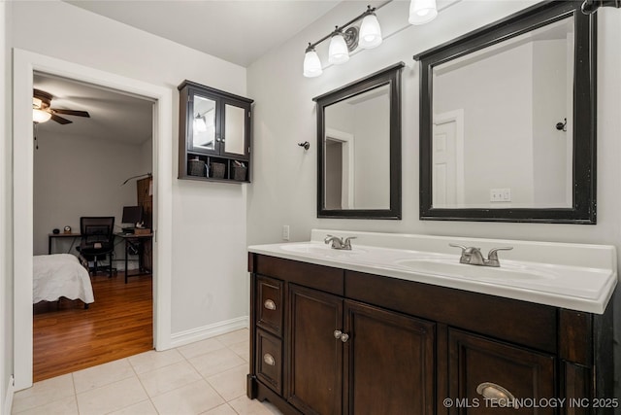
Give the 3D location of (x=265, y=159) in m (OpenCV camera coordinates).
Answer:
(-0.42, -0.44, 2.83)

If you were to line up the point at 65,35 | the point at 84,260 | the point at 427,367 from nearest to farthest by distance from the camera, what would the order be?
the point at 427,367 < the point at 65,35 < the point at 84,260

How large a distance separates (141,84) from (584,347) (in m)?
2.92

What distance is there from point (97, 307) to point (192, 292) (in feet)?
6.16

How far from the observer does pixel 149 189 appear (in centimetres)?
588

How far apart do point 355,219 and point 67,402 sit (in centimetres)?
204

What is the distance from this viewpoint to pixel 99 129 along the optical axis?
5504 millimetres

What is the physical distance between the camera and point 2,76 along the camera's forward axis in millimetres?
1467

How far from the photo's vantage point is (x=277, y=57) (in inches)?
106

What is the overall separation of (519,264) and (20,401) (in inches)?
109

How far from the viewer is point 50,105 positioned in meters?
4.11

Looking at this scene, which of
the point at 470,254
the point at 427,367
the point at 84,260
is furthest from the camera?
the point at 84,260

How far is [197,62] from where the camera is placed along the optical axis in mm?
2758

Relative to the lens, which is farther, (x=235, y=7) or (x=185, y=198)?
(x=185, y=198)

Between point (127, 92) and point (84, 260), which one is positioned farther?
point (84, 260)

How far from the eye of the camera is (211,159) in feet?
8.97

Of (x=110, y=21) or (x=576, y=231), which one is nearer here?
(x=576, y=231)

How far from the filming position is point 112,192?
635 centimetres

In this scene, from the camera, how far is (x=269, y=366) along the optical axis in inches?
67.6

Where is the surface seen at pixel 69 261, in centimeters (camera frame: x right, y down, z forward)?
(-283, 64, 360)

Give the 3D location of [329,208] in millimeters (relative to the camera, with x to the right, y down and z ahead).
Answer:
(136, 7, 2203)

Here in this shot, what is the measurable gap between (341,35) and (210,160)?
4.90 ft

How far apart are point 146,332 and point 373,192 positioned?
253 cm
